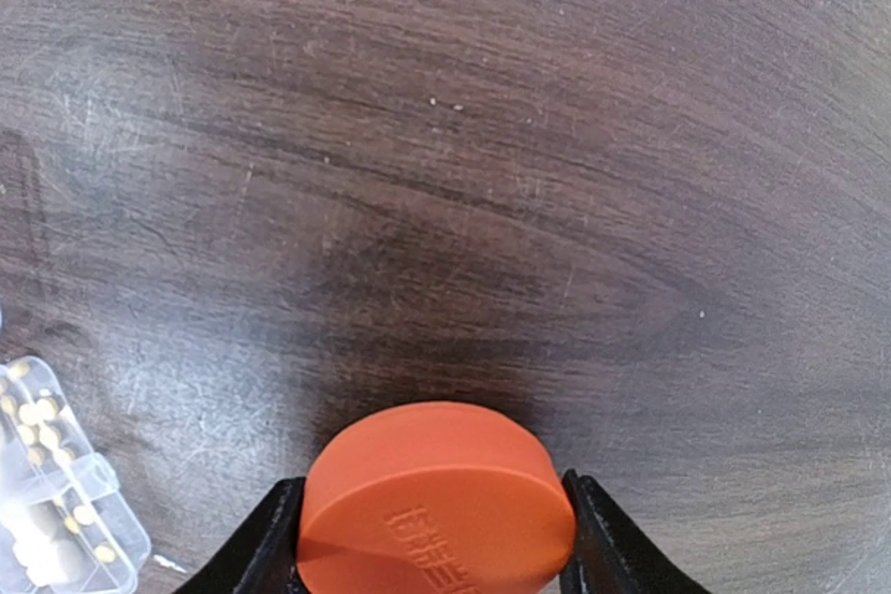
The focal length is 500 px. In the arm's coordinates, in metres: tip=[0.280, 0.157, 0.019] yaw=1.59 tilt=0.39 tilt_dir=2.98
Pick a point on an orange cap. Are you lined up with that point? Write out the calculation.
Orange cap: pixel (432, 497)
Going straight down, the gripper lands at: (436, 505)
Offset right in the image ≈ -0.002 m
Offset up in the image ≈ 0.014 m
Image right, in the arm's axes = (cos(yaw), sin(yaw)) = (cos(1.59), sin(1.59)) = (-0.019, 1.000)
Image up, in the arm's axes = (-sin(yaw), cos(yaw)) = (-1.000, -0.019)
Move = offset right * image right + offset up * image up = -0.002 * (-0.019, 1.000) + 0.014 * (-1.000, -0.019) = (-0.014, -0.002) m
Goal = tip + move = (0.280, 0.157) + (-0.014, -0.002) = (0.266, 0.155) m
Length of the move = sqrt((-0.014)^2 + (-0.002)^2) = 0.014 m
Lined up (within 0.02 m)? 0.014 < 0.02, so yes
